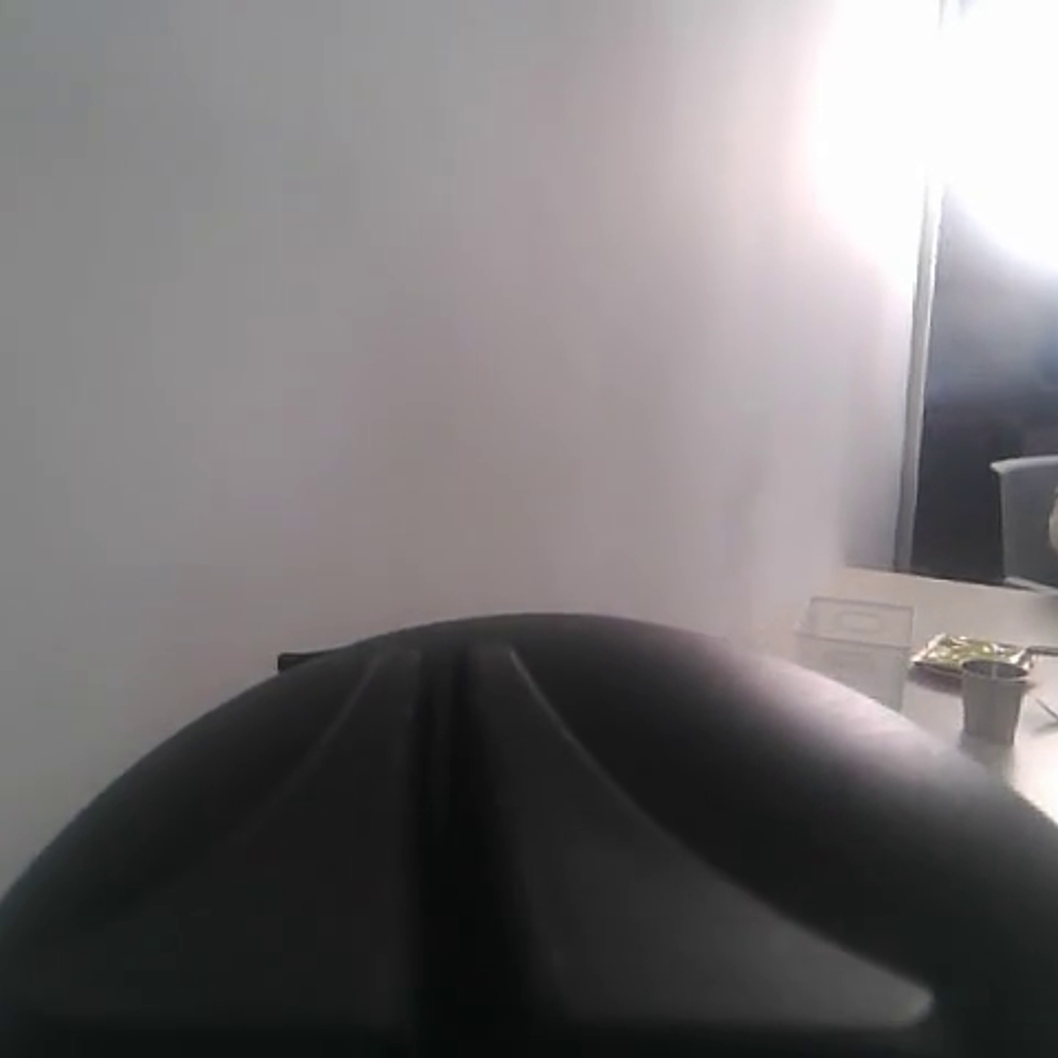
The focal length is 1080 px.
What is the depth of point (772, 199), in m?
1.395
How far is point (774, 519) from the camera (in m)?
1.596
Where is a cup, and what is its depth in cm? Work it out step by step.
Position in the image: (995, 684)
Edge pixels: (994, 662), (994, 741)
Span in the image = 741 − 662 = 79 px
Real span ≈ 9.1 cm
Depth = focal length × real span / span in the image = 1080 × 9.1 / 79 = 124.4 cm
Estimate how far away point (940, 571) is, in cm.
242.5
